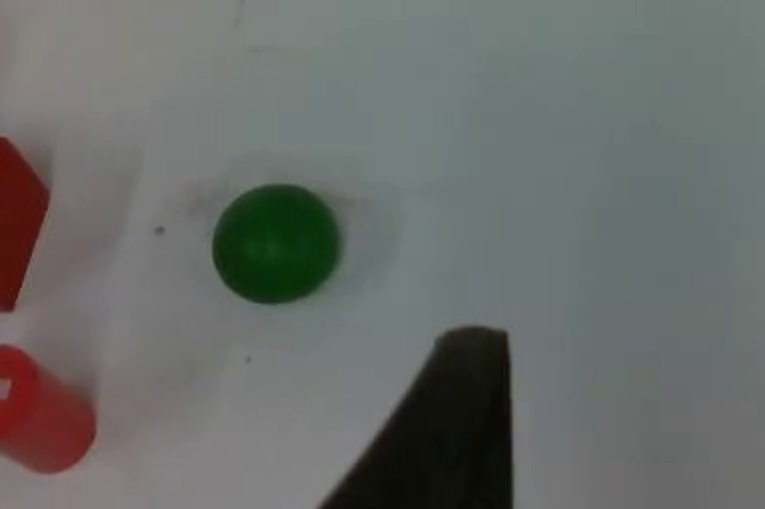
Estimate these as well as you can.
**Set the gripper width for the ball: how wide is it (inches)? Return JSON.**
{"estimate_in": 1.8}

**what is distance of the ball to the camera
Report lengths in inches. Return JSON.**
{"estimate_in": 17.0}

